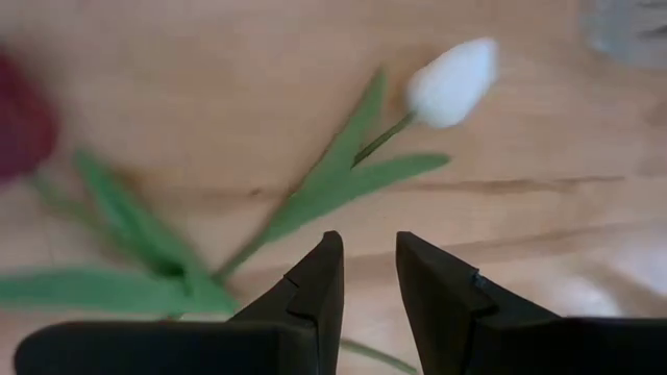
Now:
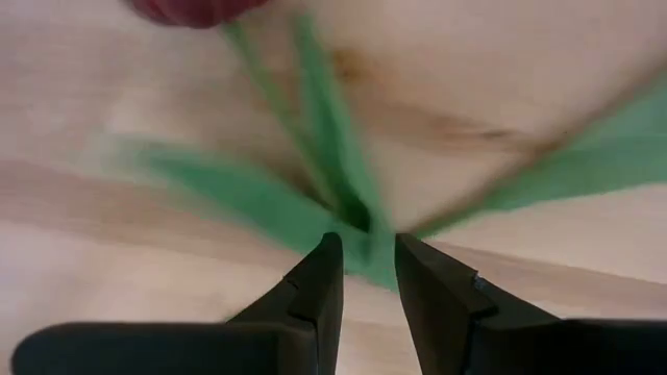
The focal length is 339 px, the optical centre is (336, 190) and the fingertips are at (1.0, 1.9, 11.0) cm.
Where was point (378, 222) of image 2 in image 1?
[192, 269]
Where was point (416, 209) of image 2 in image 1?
[221, 253]
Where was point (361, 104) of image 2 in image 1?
[148, 199]
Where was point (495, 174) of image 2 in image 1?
[264, 216]
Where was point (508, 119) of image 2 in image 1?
[256, 182]
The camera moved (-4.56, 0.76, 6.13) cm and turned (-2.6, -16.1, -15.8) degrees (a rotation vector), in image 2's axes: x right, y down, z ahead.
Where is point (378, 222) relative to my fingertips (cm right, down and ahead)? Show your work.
Match in image 1: (192, 269)
Lens distortion: small
Without the rotation = (192, 269) rotated by (2.6, 16.1, 15.8) degrees = (282, 221)
Shift in x = 282 − 378 = -96 px
Pixels from centre = 282 − 336 = -54 px
Depth = (focal length × move right − pixels from centre × move ahead) / shift = (339 × (-4.56) − (-54) × 6.13) / (-96) = (-1545.84 − (-331.02)) / (-96) = -1214.82 / (-96) = 12.7 cm
Right of the camera = (x − centre x) × depth / focal length = (378 − 336) × 12.7 / 339 = 1.6 cm
Down from the camera = (y − centre y) × depth / focal length = (222 − 190) × 12.7 / 339 = 1.2 cm
From the fingertips = (right, down, depth) − fingertips = (1.6, 1.2, 12.7) − (1.0, 1.9, 11.0) = (0.6, -0.7, 1.7) cm
Is that point where the fingertips would close? no
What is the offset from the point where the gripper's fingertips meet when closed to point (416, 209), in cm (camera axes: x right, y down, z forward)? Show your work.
Match in image 1: (221, 253)
Lens distortion: small
Without the rotation = (221, 253) rotated by (2.6, 16.1, 15.8) degrees = (310, 215)
Shift in x = 310 − 416 = -106 px
Pixels from centre = 310 − 336 = -26 px
Depth = (focal length × move right − pixels from centre × move ahead) / shift = (339 × (-4.56) − (-26) × 6.13) / (-106) = (-1545.84 − (-159.38)) / (-106) = -1386.46 / (-106) = 13.1 cm
Right of the camera = (x − centre x) × depth / focal length = (416 − 336) × 13.1 / 339 = 3.1 cm
Down from the camera = (y − centre y) × depth / focal length = (209 − 190) × 13.1 / 339 = 0.7 cm
From the fingertips = (right, down, depth) − fingertips = (3.1, 0.7, 13.1) − (1.0, 1.9, 11.0) = (2.1, -1.2, 2.1) cm
Is that point where the fingertips would close? no
